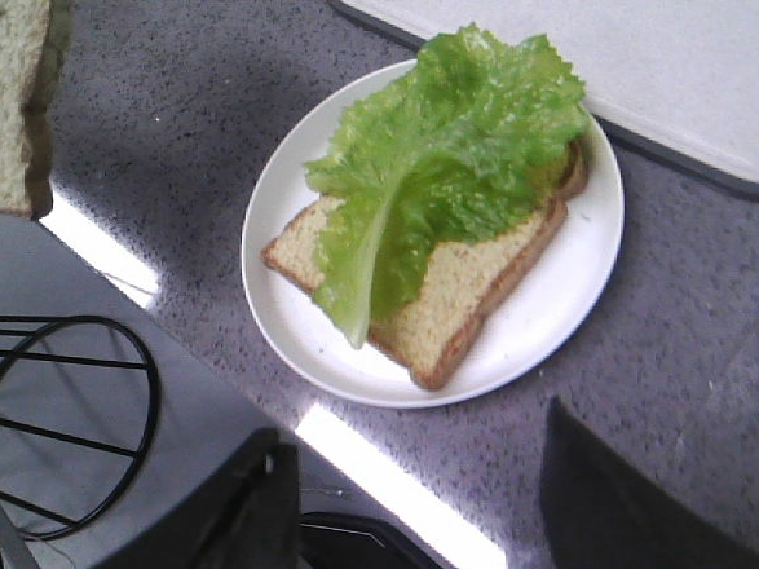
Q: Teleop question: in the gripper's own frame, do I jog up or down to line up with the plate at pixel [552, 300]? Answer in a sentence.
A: To aim directly at the plate at pixel [552, 300], the end effector must shift, in its own frame, down.
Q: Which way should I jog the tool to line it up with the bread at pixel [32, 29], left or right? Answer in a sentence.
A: To center on the bread at pixel [32, 29], the arm must translate left.
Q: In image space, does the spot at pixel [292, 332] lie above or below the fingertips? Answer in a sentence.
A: In the photo, the spot at pixel [292, 332] is above the fingertips.
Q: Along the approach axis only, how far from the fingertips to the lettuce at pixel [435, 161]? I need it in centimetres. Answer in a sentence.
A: Projected onto the approach axis, the distance from the fingertips to the lettuce at pixel [435, 161] comes to 18.8 centimetres.
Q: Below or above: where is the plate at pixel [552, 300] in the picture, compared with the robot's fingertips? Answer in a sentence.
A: The plate at pixel [552, 300] appears above the robot's fingertips in the picture.
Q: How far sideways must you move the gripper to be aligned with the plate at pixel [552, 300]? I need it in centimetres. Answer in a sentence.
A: In the left-right direction, the plate at pixel [552, 300] is displaced from the claw by 6.2 centimetres right.
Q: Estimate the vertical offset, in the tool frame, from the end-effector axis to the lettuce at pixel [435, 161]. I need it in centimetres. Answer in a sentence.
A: For the arm to point straight at the lettuce at pixel [435, 161], its up/down shift in the gripper's own frame is 2.8 centimetres up.
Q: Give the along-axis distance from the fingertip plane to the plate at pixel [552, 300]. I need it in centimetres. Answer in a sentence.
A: In the gripper's forward direction, the gap from the tips to the plate at pixel [552, 300] measures 16.5 centimetres.
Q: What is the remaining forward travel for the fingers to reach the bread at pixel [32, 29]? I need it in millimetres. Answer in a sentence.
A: Looking down the gripper's axis, the fingertips are behind the bread at pixel [32, 29] by 157 millimetres.
